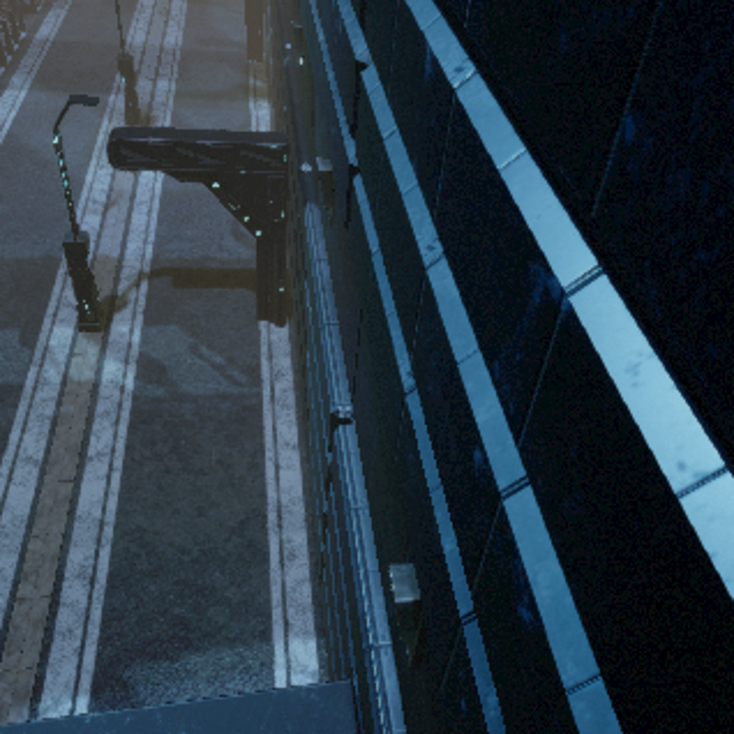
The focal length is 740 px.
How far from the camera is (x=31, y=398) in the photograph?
54.3ft

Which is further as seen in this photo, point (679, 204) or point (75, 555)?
point (75, 555)

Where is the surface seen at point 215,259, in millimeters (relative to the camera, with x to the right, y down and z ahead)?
(-4128, -3022, 20929)

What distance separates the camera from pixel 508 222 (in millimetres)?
2580

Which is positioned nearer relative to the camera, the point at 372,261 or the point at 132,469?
the point at 372,261

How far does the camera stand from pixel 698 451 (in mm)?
1600

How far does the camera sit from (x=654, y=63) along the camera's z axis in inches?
63.2

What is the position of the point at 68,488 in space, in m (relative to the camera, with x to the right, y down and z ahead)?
(-5.70, 2.31, 14.84)

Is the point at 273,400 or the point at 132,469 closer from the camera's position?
the point at 132,469

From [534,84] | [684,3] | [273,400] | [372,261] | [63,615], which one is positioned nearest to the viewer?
[684,3]

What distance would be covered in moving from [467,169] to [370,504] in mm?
4854

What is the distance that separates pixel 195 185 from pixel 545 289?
75.5 feet

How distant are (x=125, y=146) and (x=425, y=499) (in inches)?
532

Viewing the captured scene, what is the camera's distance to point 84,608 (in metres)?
13.1

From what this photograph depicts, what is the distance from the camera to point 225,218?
22.6 m

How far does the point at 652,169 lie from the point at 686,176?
0.47ft

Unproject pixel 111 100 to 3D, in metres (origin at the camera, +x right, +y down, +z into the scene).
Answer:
(-9.25, -9.84, 27.84)

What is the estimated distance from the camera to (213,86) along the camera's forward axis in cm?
2968

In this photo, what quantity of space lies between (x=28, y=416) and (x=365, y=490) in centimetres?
1091

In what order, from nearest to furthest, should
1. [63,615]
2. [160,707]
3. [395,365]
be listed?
[395,365] → [160,707] → [63,615]

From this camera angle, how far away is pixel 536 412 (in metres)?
2.38

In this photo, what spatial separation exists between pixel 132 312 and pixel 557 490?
17958mm

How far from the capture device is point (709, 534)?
58.7 inches
